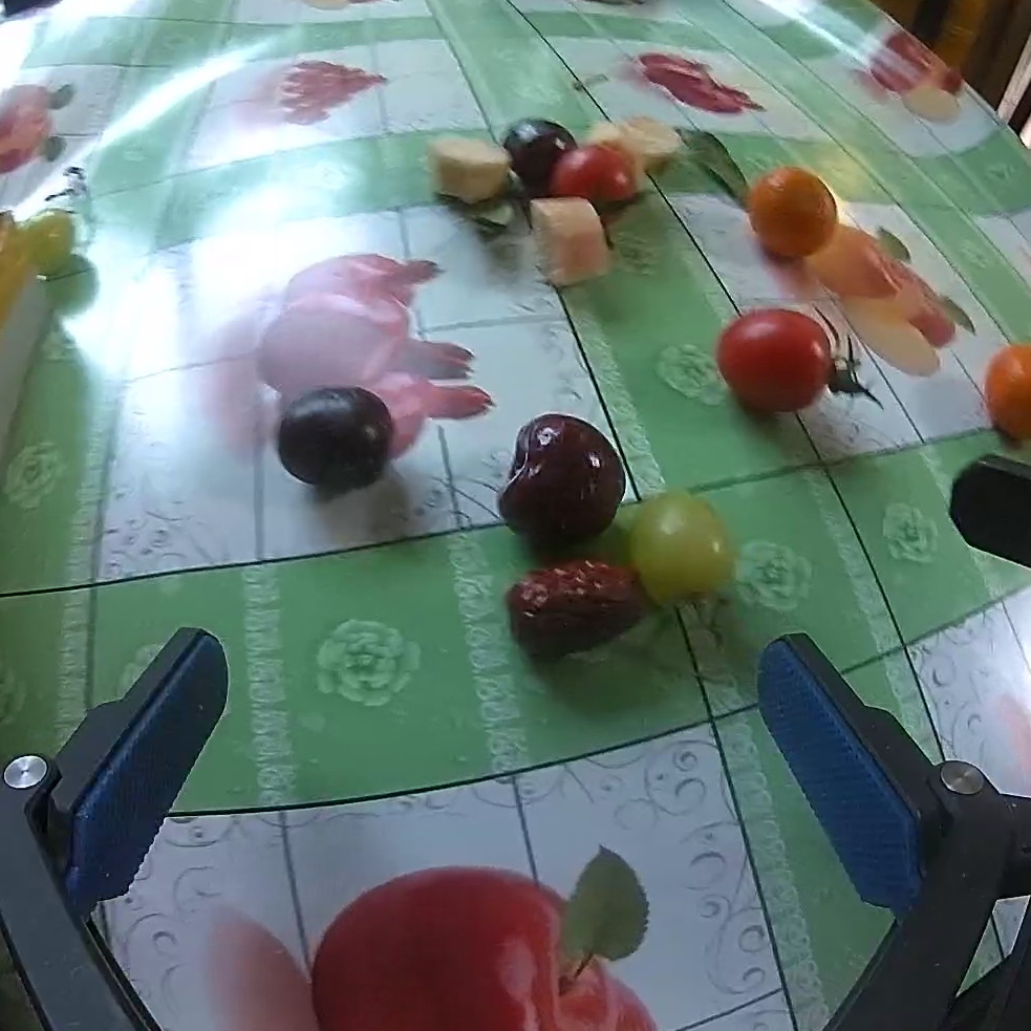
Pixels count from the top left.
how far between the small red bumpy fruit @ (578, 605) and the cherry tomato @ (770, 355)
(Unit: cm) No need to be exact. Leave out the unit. 9
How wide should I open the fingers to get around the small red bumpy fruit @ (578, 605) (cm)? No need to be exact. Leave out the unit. 3
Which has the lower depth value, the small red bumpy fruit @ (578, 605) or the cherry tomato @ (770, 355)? small red bumpy fruit
